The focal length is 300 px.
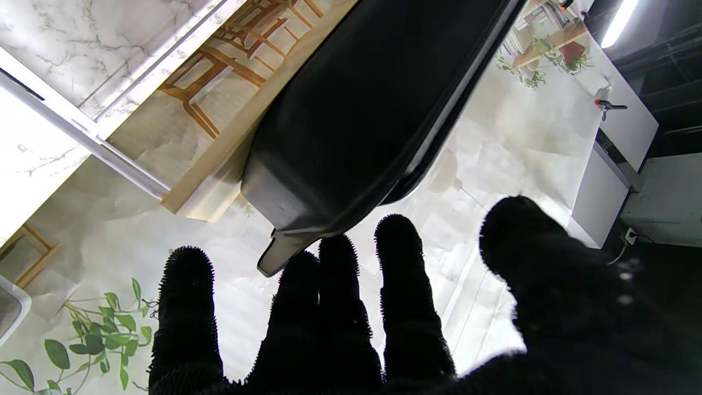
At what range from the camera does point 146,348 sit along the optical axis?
540 millimetres

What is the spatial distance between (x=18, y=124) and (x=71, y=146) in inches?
3.58

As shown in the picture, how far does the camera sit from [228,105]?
64.8cm

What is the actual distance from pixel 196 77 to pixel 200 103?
61 millimetres

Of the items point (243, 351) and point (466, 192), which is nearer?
point (243, 351)

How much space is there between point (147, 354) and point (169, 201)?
1.923 ft

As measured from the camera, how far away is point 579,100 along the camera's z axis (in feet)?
3.655

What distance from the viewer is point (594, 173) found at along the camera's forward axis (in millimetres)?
1903

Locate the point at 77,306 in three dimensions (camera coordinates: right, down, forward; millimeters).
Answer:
(-472, 189, 524)

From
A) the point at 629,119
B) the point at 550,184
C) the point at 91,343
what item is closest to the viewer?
the point at 91,343

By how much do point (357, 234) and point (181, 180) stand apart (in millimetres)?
579

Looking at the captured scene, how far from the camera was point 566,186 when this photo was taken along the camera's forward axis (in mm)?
966

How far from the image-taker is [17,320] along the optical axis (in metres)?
0.497

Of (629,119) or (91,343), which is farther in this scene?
(629,119)

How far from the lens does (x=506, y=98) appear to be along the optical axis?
0.956m

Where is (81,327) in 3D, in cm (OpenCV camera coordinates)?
(-46.3, 22.5, 52.1)

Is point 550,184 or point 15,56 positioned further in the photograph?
point 550,184

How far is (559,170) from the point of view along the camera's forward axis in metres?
0.969

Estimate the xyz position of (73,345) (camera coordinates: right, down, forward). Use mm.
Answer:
(-473, 254, 515)

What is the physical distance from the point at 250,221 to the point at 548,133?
991 mm

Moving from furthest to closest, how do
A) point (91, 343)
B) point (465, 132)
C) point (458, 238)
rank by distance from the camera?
point (465, 132)
point (458, 238)
point (91, 343)

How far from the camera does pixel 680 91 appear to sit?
6.769 feet

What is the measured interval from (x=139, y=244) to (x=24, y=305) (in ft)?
0.651
